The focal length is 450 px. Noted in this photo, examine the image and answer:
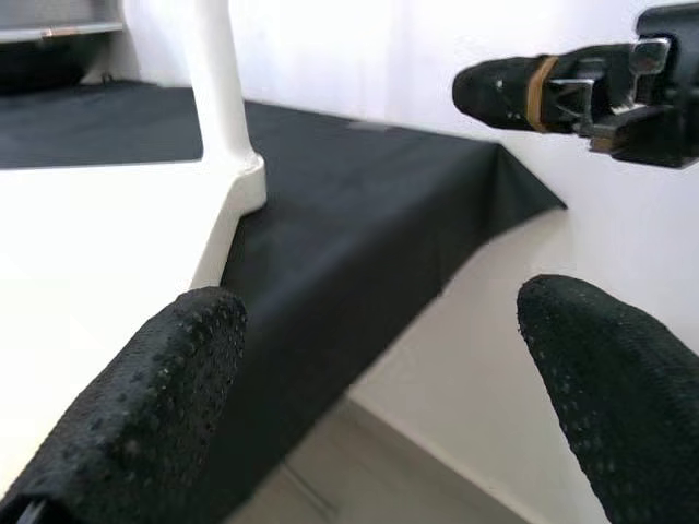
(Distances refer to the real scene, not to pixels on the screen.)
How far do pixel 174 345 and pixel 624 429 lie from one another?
0.231 feet

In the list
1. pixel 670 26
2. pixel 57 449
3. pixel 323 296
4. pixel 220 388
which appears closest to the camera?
pixel 57 449

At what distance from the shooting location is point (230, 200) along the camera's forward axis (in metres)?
0.36

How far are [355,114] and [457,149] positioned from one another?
0.608ft

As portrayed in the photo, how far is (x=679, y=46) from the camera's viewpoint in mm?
153

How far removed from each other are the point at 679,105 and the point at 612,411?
136mm

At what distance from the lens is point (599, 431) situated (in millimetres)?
73

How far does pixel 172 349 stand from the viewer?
6.9 centimetres

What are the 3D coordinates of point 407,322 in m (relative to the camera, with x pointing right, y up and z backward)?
(0.051, -0.060, -0.423)

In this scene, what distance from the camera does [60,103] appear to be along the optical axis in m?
0.80

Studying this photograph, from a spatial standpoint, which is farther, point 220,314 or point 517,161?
point 517,161

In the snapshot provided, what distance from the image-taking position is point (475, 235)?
1.672ft

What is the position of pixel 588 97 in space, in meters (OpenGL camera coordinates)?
(0.085, 0.059, -0.163)

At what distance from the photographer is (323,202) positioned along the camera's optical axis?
41.5 centimetres

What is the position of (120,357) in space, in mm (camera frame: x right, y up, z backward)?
(-36, -15, -68)

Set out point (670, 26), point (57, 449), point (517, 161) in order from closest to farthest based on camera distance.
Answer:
point (57, 449) < point (670, 26) < point (517, 161)

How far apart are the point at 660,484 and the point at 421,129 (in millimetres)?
563

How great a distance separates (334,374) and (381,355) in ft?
0.21

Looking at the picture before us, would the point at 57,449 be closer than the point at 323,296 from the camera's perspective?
Yes

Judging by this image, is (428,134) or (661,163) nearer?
(661,163)

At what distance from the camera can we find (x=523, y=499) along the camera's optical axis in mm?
785

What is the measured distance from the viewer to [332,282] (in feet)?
1.07

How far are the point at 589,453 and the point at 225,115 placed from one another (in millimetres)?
339
